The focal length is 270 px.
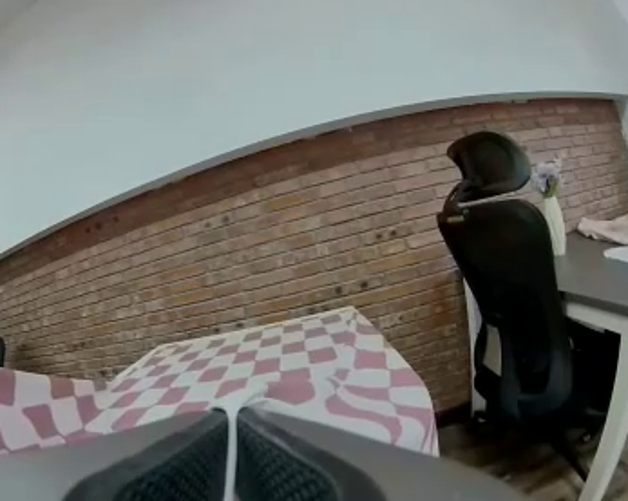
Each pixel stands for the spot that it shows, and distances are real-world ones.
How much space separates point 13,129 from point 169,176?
1.126 meters

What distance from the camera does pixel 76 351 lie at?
1.072 metres

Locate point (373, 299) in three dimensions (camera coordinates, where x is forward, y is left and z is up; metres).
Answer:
(1.187, -0.257, -0.204)

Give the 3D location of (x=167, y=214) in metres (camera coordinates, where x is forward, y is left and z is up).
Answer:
(1.114, 0.651, 0.177)

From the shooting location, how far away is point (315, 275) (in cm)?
116.6

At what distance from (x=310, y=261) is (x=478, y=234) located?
628 mm

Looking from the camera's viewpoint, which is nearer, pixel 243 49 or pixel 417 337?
pixel 243 49

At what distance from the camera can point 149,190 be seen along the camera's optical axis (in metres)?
1.105

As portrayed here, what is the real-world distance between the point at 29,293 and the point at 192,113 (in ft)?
4.731

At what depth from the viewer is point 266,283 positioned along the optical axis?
115.0 centimetres

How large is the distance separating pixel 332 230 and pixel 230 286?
19.47 inches

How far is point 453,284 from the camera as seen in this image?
3.991 feet

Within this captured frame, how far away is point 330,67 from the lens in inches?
40.68

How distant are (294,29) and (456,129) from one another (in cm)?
82.4

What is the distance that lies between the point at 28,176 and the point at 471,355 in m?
2.399

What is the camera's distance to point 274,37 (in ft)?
3.314

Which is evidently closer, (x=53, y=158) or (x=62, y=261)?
(x=53, y=158)

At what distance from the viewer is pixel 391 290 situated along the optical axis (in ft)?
3.914

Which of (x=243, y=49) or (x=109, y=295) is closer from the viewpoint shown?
(x=243, y=49)

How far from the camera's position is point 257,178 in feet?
3.753

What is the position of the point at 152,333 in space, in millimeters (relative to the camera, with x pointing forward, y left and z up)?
(1111, 754, -401)
